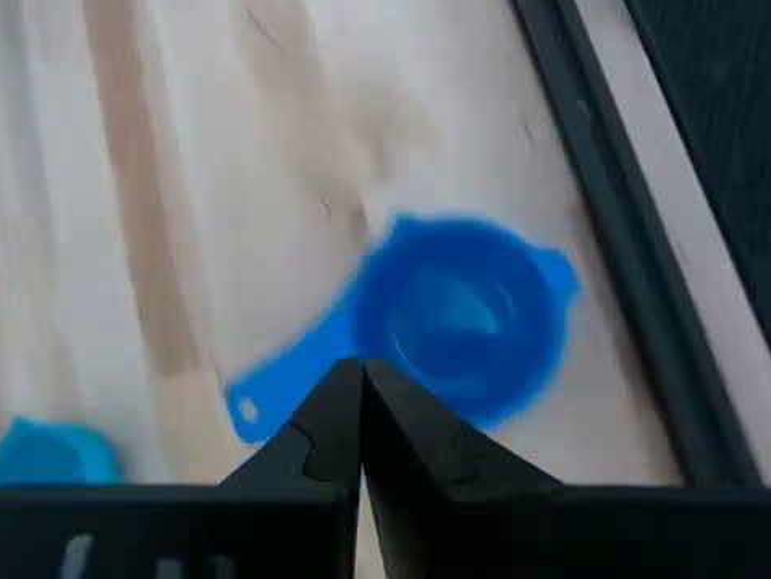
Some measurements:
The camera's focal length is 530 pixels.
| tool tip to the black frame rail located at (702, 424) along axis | 0.07 m |
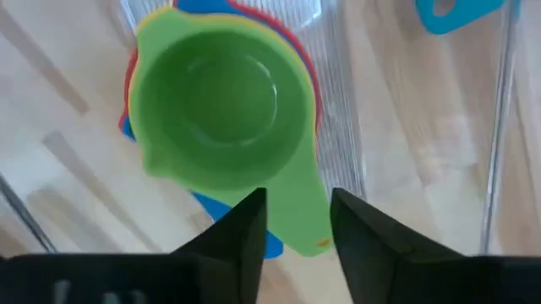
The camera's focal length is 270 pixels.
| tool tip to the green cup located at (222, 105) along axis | 0.07 m |
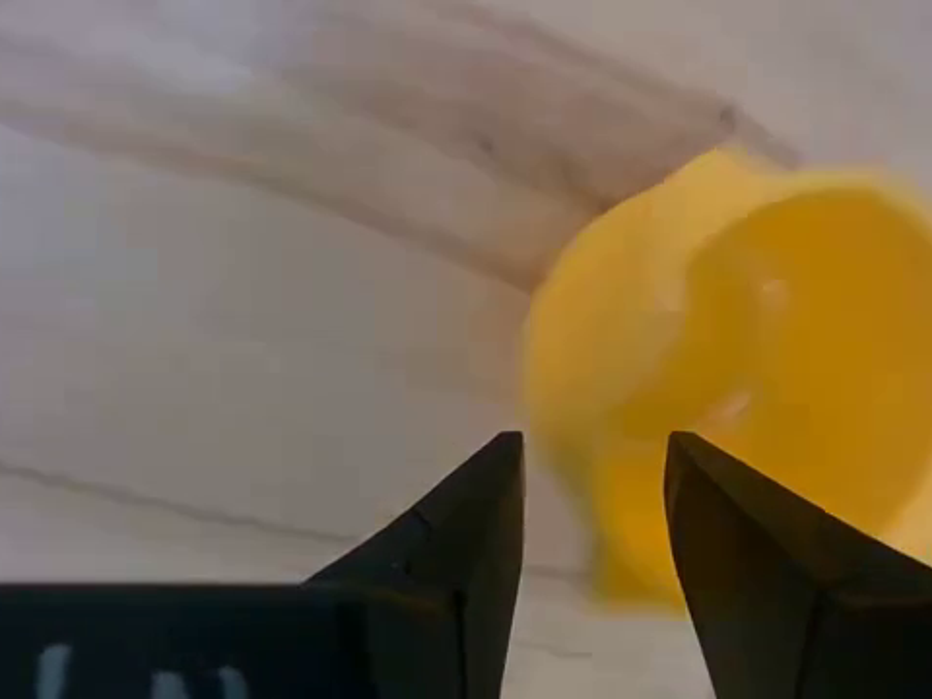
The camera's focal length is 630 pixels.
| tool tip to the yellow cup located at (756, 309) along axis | 0.03 m |
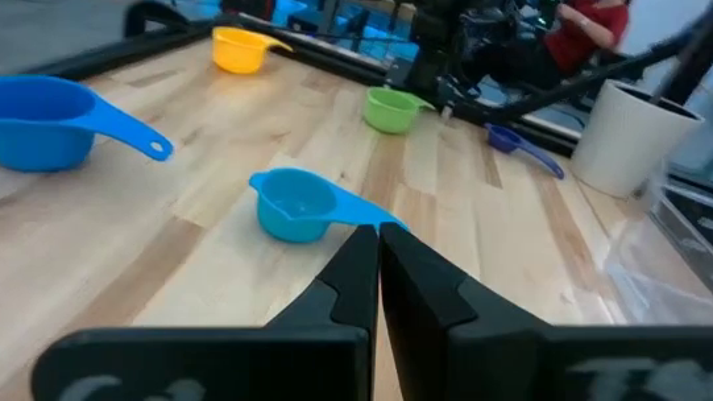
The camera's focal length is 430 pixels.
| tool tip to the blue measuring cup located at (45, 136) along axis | 0.19 m |
